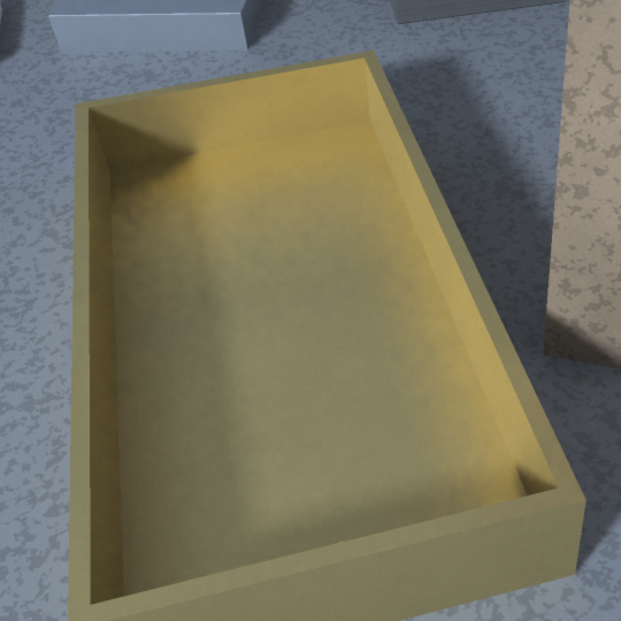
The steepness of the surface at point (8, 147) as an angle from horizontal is 0 degrees.
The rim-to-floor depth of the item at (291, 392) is 1.3 in.
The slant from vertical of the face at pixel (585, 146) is 0 degrees.
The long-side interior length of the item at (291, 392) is 9.3 in.
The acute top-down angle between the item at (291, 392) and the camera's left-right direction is 80 degrees.
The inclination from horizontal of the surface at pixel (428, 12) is 90 degrees.
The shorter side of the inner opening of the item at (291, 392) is 4.8 in.
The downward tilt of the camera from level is 44 degrees.
